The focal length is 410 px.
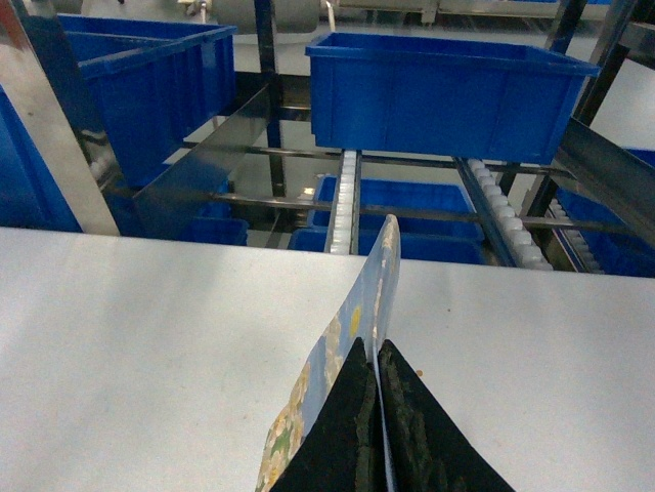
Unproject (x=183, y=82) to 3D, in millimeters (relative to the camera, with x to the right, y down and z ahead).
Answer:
(-269, -304, 715)

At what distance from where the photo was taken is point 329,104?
2.350 ft

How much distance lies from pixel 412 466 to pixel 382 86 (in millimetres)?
701

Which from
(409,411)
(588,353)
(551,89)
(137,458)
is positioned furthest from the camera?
(551,89)

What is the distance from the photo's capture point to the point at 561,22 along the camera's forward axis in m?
0.861

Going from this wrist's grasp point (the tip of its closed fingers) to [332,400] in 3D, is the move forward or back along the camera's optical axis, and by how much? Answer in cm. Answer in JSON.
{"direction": "back", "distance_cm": 2.5}

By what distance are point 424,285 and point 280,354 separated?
0.439 ft

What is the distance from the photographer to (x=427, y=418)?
2.87 inches

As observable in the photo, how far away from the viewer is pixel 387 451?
0.081m

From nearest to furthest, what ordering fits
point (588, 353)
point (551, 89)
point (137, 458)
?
point (137, 458) < point (588, 353) < point (551, 89)

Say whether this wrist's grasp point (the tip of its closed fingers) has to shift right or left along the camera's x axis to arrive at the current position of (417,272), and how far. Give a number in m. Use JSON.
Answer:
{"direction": "right", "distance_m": 0.061}

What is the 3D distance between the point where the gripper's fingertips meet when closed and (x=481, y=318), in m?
0.253

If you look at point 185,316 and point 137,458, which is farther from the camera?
point 185,316

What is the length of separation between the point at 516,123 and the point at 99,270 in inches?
26.44

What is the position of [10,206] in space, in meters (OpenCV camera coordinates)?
(-0.361, -0.054, 0.449)

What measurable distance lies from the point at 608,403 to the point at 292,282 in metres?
0.249

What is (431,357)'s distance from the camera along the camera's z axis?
304 mm

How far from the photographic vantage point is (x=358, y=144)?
756 millimetres

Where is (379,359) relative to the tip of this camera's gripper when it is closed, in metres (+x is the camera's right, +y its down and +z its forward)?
(0.001, 0.002, -0.004)

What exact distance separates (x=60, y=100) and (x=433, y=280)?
1.051ft

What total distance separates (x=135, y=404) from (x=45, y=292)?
0.469 feet

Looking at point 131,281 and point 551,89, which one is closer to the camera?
point 131,281

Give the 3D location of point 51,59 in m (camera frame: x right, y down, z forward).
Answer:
(-0.199, -0.137, 0.284)

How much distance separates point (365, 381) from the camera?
3.24 inches

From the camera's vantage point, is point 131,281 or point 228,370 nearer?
point 228,370

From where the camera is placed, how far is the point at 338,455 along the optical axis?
0.065 metres

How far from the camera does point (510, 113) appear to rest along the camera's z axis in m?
0.700
